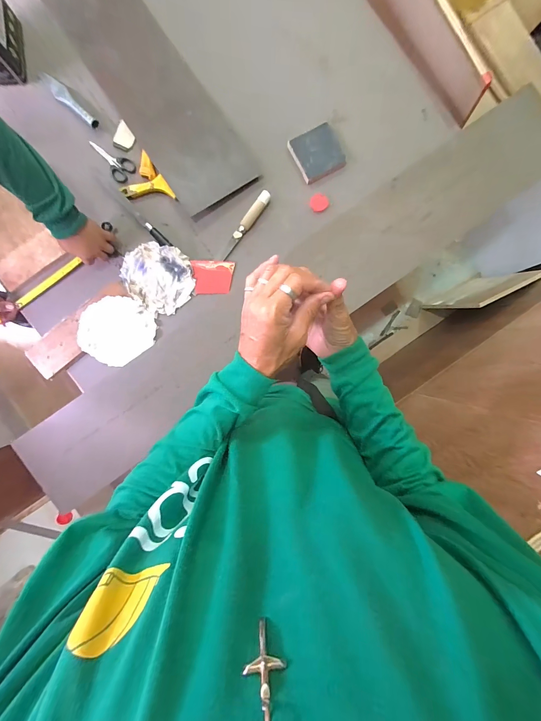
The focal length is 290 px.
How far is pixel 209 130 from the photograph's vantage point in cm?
75.4

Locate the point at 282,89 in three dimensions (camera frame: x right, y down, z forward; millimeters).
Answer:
(35, -766, 816)

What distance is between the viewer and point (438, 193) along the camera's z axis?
72.7 centimetres

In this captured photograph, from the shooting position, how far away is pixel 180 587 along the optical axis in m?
0.17

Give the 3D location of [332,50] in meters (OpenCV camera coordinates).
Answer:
(0.178, -0.885, 0.824)

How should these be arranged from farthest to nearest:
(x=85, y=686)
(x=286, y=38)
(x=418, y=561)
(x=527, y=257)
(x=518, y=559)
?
1. (x=527, y=257)
2. (x=286, y=38)
3. (x=518, y=559)
4. (x=418, y=561)
5. (x=85, y=686)

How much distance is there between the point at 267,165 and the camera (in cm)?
75.3

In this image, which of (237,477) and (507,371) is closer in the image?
(237,477)

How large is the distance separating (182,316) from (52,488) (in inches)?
20.77

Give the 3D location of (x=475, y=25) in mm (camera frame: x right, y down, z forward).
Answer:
(934, -1527, 1313)

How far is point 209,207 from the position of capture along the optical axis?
2.471 ft

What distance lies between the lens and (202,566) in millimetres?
181

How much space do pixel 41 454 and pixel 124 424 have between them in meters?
0.21

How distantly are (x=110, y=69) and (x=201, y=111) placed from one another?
10.27 inches

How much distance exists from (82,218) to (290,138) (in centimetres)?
56.0

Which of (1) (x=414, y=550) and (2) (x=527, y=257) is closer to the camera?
(1) (x=414, y=550)

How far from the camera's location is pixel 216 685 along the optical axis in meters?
0.13

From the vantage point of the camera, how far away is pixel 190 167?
2.437 feet

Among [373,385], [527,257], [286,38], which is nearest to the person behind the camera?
[373,385]

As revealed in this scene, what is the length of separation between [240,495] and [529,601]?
19.4cm

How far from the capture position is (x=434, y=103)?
790 millimetres

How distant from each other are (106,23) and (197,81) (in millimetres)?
268

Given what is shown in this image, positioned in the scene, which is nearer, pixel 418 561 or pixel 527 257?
pixel 418 561
